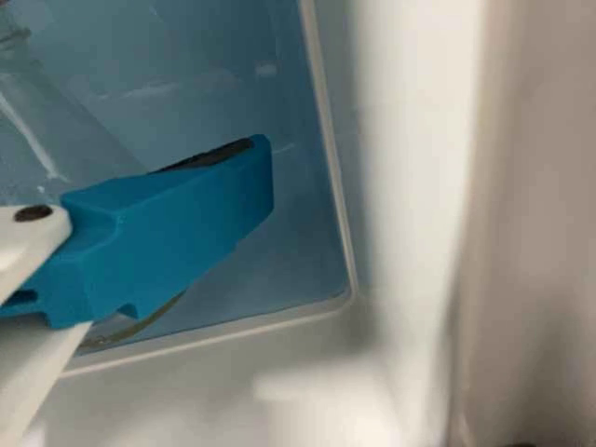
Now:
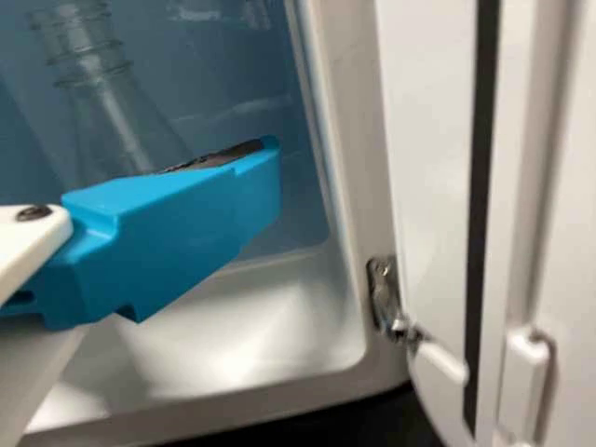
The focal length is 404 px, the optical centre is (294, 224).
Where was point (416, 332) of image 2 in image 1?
out of view
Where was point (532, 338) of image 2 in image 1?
out of view
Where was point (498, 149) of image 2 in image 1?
out of view
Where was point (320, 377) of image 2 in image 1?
out of view
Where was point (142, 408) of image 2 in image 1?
out of view
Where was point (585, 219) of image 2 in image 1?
out of view
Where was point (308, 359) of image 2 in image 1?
out of view
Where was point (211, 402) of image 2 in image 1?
out of view
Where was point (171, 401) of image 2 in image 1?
out of view
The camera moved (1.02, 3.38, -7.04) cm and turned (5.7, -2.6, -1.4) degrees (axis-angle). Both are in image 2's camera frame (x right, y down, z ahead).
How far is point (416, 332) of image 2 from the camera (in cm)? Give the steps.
Same point in image 1: out of view, so can't triangulate
Depth ≈ 13.1 cm
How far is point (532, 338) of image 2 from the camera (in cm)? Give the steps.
Same point in image 1: out of view, so can't triangulate
Depth ≈ 9.1 cm
